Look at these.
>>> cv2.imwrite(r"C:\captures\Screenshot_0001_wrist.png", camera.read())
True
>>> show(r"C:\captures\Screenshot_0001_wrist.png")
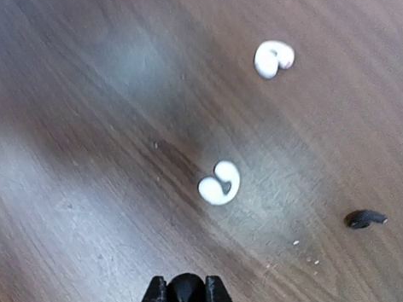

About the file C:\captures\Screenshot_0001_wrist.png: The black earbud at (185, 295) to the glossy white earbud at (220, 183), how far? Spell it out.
one hundred seven millimetres

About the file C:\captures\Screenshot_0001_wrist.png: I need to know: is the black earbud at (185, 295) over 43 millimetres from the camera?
yes

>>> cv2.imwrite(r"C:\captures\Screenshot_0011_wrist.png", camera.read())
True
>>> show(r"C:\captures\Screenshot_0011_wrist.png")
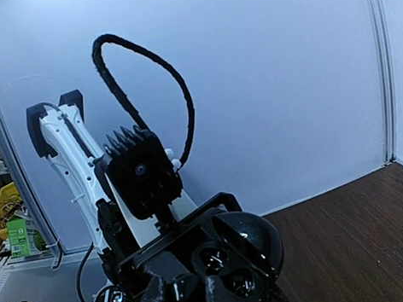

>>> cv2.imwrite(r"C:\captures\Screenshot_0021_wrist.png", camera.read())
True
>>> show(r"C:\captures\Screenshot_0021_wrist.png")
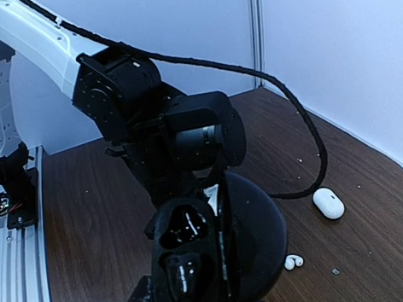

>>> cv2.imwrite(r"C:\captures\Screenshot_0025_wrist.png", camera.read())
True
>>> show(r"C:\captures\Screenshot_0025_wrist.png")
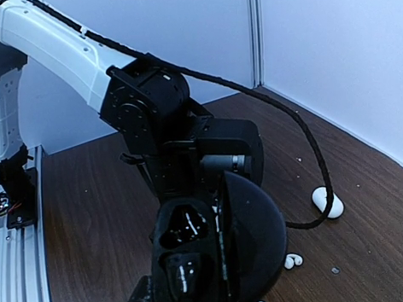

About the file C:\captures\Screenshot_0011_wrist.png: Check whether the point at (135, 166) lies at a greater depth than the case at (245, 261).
yes

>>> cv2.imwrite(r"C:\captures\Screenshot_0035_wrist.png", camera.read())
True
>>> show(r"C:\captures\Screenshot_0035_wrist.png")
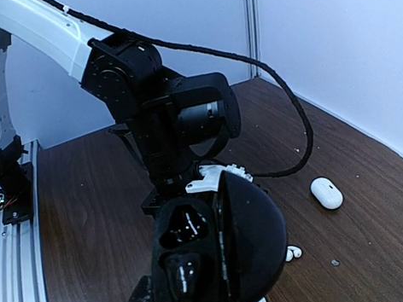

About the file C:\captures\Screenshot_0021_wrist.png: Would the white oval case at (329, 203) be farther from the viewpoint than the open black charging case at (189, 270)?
yes

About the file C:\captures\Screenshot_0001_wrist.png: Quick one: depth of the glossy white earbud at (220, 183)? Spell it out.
one hundred eighty-nine millimetres

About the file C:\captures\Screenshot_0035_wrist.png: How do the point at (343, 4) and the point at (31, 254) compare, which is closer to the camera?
the point at (31, 254)

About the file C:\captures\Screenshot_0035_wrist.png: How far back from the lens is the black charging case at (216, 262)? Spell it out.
seventy-seven millimetres

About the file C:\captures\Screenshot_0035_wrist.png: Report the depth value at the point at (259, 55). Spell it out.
nine hundred nine millimetres

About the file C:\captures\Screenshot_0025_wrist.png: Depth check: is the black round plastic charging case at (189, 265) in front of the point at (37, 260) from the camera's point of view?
yes

